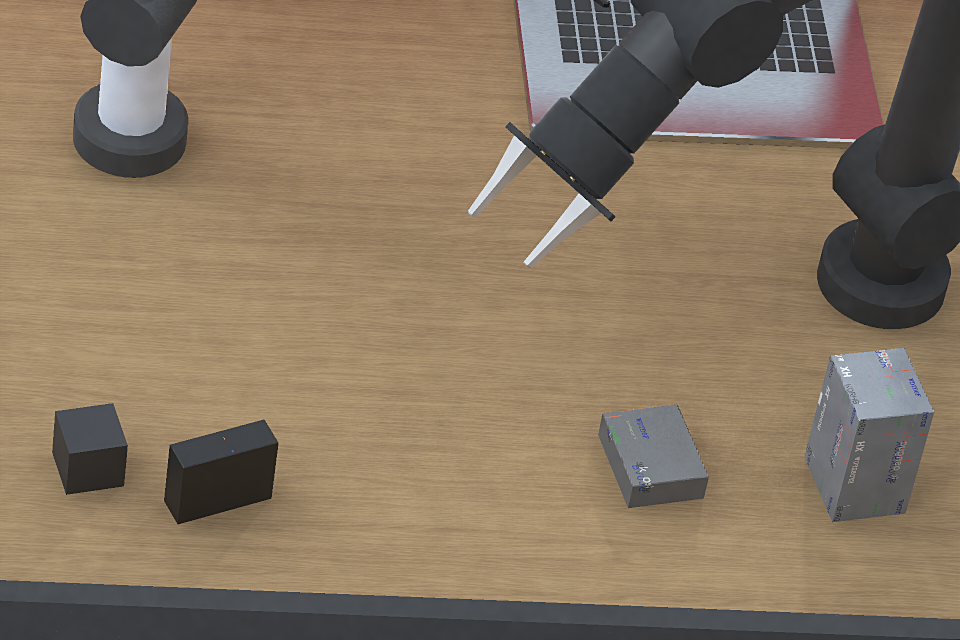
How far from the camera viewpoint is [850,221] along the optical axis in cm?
382.8

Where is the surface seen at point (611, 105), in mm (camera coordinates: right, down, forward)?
(108, -176, 3439)

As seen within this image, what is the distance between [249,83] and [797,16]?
0.547m

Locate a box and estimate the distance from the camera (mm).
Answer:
[653,456], 3592 mm

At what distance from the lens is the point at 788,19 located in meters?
4.059

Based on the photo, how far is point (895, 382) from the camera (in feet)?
11.648

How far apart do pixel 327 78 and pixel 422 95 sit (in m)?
0.090

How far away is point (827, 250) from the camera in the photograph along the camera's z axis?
3.795 metres

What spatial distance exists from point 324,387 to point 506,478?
0.183m

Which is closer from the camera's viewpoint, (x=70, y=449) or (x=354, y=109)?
(x=70, y=449)

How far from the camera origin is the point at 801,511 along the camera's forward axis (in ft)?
11.831

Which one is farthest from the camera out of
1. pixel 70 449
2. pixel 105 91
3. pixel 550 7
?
pixel 550 7

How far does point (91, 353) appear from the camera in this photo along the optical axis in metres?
3.638

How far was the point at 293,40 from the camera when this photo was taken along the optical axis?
3966 millimetres

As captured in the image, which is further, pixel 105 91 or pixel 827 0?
pixel 827 0

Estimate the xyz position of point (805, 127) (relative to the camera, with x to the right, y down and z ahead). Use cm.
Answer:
(30.6, -18.1, 394.8)

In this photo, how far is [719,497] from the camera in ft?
11.831

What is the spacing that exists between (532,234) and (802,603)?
0.480 metres
